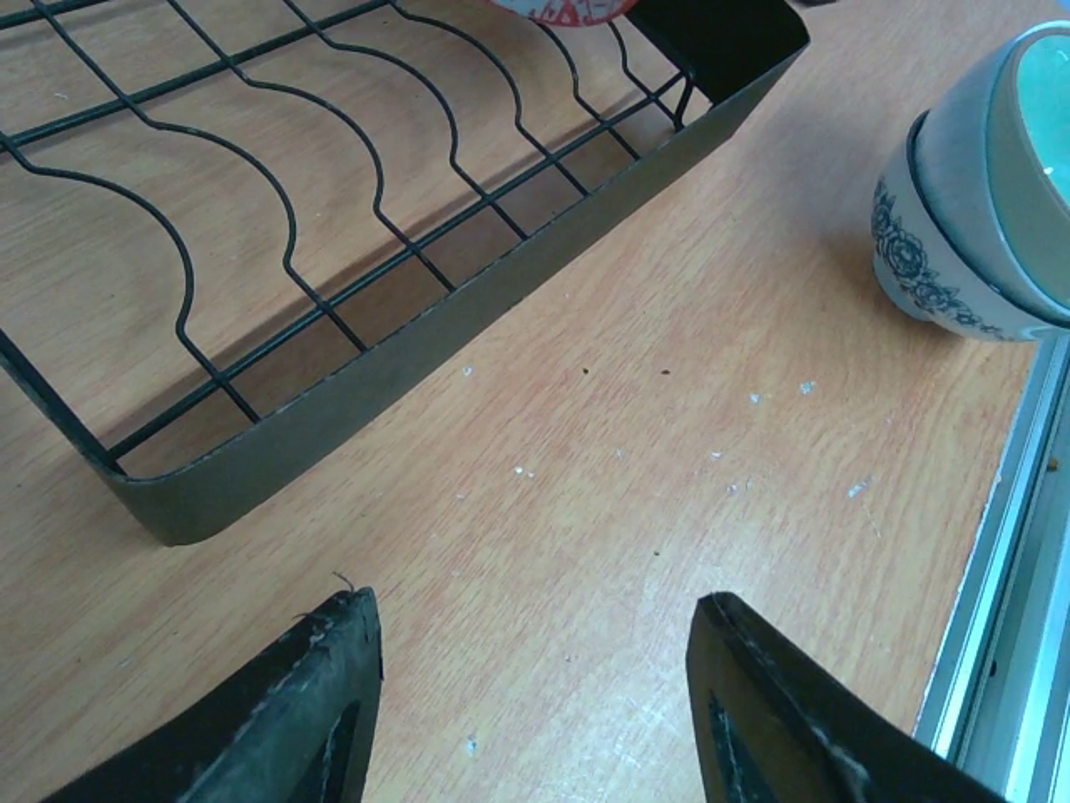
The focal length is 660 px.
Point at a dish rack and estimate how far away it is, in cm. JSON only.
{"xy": [127, 174], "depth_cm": 21.0}
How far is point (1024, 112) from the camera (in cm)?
22.9
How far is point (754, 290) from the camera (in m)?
0.287
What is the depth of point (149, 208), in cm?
20.4
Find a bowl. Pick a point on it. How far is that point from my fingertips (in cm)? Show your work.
Where the fingertips would meet: pixel (534, 628), depth: about 9.5 cm
Bowl: pixel (1030, 104), depth: about 23.7 cm
Ahead = object depth - fingertip depth = 23.7 - 9.5 = 14.2 cm
Right of the fingertips: about 18.3 cm
Down from the fingertips: about -14.1 cm
Distance = sqrt(ahead^2 + right^2 + down^2) = sqrt(14.2^2 + 18.3^2 + (-14.1)^2) = 27.1 cm
